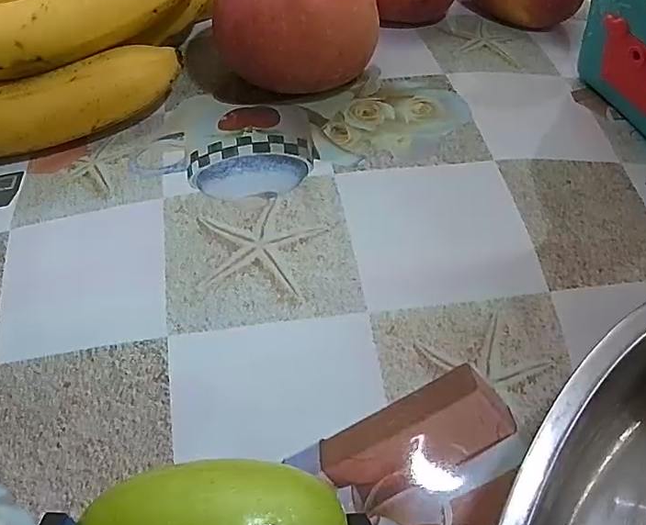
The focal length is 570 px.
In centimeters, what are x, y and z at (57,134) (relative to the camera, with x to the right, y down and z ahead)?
(-11.5, -6.3, 23.1)

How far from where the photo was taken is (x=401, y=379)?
174 millimetres

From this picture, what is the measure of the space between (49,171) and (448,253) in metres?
0.175

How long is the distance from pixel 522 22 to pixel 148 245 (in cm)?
23.9

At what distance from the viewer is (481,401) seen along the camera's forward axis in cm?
17.0

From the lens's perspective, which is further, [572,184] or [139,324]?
[572,184]

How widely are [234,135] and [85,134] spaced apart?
0.069 meters

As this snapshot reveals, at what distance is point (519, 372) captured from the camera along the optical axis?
0.576 feet

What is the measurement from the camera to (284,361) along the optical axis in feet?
0.581

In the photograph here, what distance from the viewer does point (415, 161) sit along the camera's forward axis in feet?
0.741

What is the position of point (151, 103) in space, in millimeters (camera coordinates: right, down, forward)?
(-73, -74, 240)

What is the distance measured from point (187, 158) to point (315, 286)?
0.274 feet

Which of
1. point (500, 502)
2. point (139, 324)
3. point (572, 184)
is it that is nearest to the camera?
point (500, 502)

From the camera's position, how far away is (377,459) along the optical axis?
16.0 centimetres

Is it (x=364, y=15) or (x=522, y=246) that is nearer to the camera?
(x=522, y=246)

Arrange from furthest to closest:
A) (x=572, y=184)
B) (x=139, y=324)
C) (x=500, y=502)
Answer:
(x=572, y=184)
(x=139, y=324)
(x=500, y=502)

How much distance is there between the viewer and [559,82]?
0.264m

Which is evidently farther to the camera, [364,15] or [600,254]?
[364,15]

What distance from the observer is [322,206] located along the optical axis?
0.697 ft

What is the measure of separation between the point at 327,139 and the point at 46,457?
0.165 meters

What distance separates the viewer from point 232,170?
0.224 meters

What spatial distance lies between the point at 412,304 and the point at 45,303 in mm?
132

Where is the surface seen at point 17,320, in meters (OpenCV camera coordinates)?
(-0.112, 0.019, 0.187)
